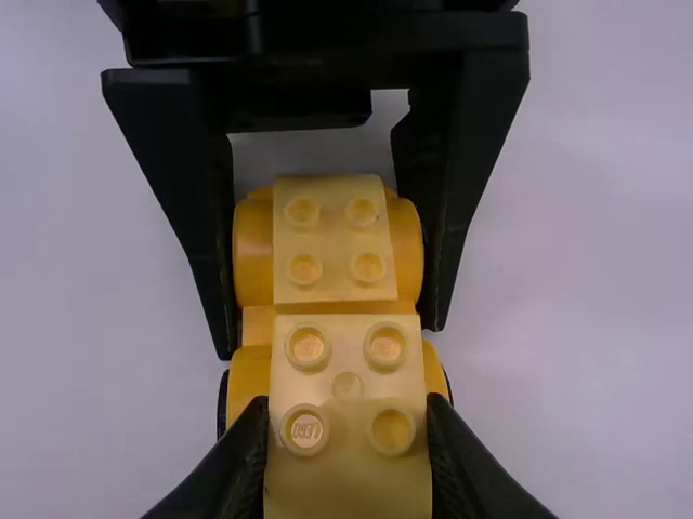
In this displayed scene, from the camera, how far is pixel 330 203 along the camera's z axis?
0.372 ft

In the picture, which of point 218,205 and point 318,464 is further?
point 218,205

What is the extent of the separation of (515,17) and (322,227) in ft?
0.223

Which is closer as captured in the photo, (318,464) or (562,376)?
(318,464)

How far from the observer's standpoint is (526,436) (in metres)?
0.136

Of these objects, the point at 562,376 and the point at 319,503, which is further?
the point at 562,376

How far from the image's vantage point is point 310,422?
8.3 cm

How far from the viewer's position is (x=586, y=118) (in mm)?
198

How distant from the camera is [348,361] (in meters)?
0.089

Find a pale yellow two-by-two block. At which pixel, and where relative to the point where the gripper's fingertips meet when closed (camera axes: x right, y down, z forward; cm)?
(347,486), offset (-0.1, 0.8, -1.4)

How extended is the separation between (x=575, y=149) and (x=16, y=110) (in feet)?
0.780

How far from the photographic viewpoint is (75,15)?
19.6 centimetres

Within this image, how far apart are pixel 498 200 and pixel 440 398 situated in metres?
0.110

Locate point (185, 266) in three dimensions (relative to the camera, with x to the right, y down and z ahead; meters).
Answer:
(-0.057, 0.001, 0.150)

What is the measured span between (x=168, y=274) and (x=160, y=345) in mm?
25

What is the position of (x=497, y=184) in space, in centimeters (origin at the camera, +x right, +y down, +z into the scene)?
(6.3, -3.4, 17.7)

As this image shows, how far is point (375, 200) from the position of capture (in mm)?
114

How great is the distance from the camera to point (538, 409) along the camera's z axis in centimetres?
14.0
